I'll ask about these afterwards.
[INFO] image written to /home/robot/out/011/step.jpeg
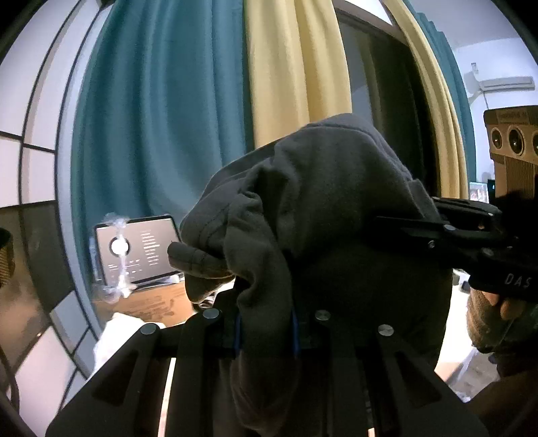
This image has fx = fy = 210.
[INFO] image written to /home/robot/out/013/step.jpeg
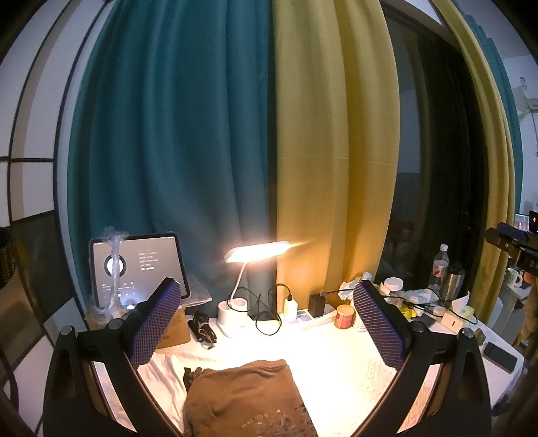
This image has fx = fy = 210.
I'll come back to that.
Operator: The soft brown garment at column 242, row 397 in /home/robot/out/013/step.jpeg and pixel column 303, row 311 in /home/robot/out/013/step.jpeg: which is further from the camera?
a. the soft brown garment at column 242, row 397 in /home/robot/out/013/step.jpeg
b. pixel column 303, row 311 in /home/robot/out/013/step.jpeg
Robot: b.
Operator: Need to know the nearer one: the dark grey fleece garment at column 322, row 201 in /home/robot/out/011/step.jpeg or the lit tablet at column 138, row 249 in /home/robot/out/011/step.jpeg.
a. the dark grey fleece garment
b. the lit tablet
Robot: a.
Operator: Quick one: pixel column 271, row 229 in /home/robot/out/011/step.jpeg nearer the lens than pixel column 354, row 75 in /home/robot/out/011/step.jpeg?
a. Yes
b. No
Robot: a.
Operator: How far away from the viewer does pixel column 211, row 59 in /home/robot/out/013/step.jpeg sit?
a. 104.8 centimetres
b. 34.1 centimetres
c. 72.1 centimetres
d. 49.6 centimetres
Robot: b.
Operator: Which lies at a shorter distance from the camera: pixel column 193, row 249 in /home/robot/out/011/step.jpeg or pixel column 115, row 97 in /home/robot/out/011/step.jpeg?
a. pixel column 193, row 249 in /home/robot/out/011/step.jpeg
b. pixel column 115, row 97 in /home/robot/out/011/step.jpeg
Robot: a.
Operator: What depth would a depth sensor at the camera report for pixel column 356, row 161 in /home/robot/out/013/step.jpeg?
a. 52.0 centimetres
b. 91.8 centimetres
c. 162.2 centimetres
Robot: a.
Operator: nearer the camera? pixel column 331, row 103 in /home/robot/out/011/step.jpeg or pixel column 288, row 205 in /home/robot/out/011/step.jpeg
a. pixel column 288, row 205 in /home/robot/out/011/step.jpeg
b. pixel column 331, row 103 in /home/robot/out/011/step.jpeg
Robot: a.
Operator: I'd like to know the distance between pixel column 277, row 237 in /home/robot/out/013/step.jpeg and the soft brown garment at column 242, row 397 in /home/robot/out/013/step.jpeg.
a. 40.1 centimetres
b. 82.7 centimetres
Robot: a.
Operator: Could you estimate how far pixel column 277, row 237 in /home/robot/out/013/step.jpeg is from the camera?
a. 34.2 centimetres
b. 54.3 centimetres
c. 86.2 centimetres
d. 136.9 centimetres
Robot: b.
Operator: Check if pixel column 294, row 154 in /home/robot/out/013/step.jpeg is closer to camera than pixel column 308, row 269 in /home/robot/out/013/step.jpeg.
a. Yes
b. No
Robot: a.
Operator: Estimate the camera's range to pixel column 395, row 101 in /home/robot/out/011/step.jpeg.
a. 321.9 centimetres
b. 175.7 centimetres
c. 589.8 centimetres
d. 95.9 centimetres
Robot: d.
